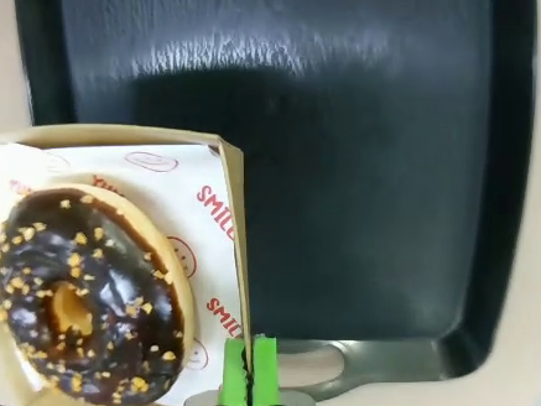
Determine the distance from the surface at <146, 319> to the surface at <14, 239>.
5.2 cm
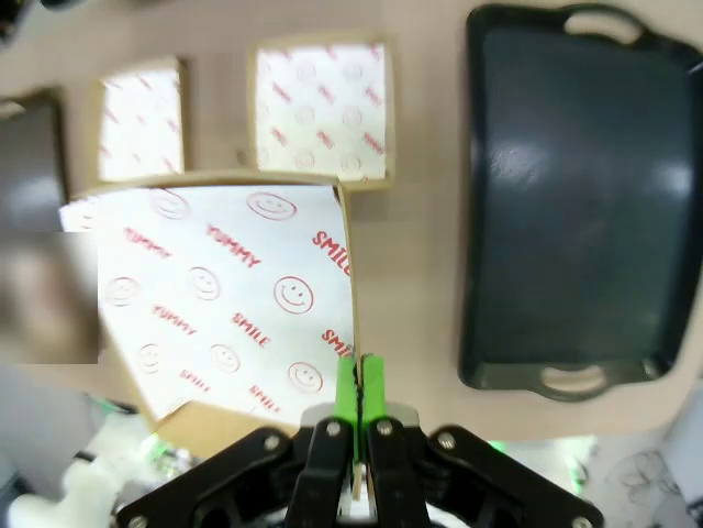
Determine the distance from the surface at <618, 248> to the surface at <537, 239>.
9.7 cm
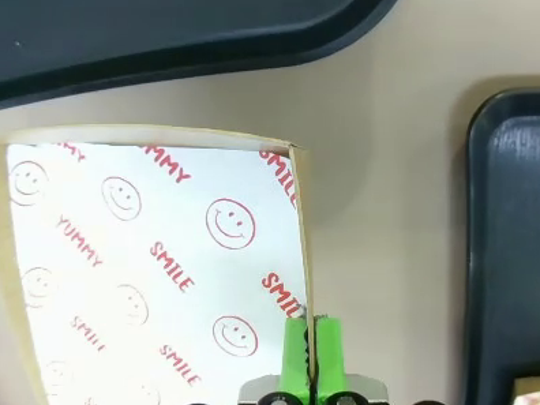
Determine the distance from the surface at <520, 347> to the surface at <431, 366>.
6.9 cm
